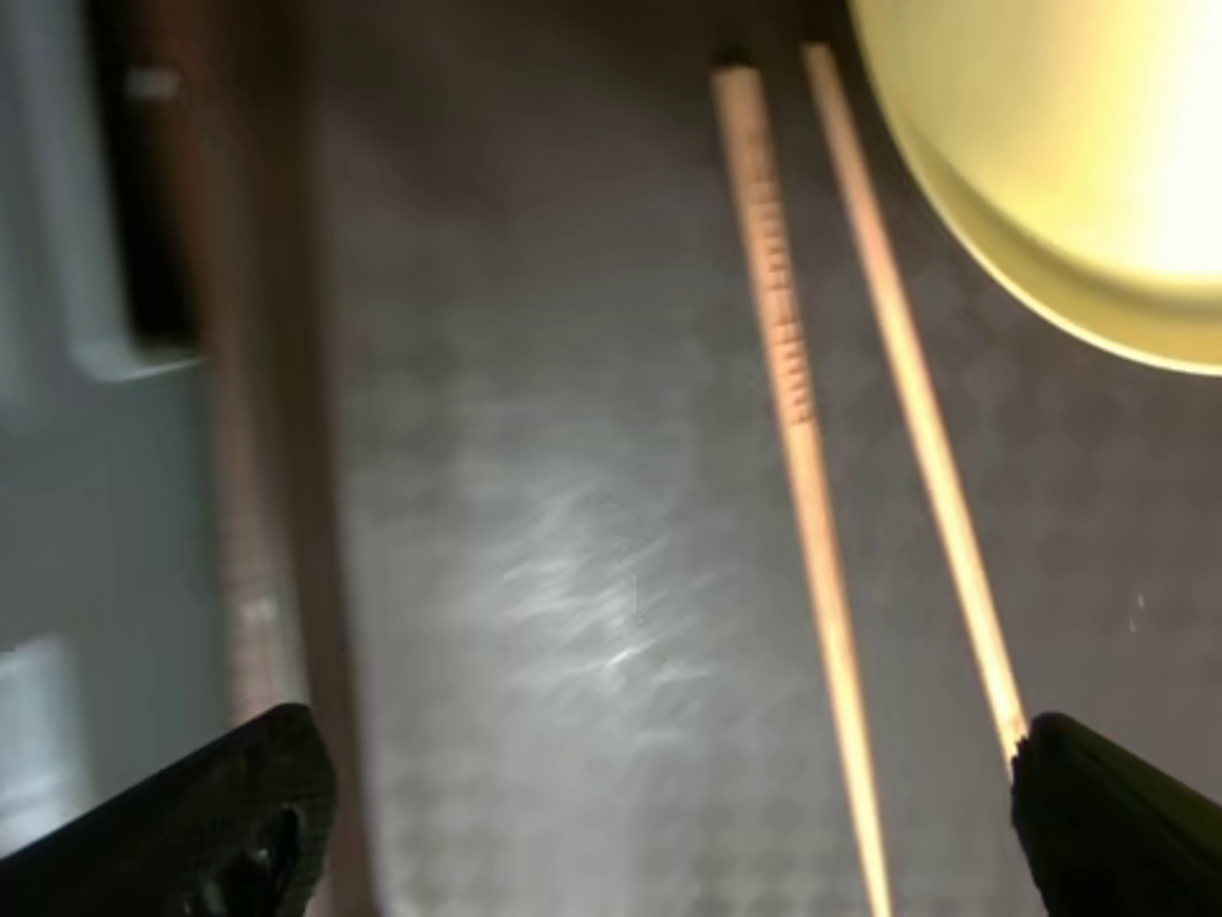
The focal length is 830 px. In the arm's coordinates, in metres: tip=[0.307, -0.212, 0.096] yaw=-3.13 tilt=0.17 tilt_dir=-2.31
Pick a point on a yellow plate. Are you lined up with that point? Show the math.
Yellow plate: at (1195, 161)
Where the gripper would land: (619, 464)
Error right in the image ≈ 0.124 m
Error up in the image ≈ 0.068 m
Image right, in the arm's axes = (cos(yaw), sin(yaw)) = (cos(-3.13), sin(-3.13)) = (-1.000, -0.012)
Image up, in the arm's axes = (-sin(yaw), cos(yaw)) = (0.012, -1.000)
Move = error right × image right + error up × image up = 0.124 × (-1.000, -0.012) + 0.068 × (0.012, -1.000) = (-0.123, -0.069) m
Goal = tip + move = (0.307, -0.212) + (-0.123, -0.069) = (0.184, -0.281) m
Distance to move = √((-0.123)² + (-0.069)²) = 0.141 m
Lined up (within 0.02 m)? 0.141 ≥ 0.02, so no
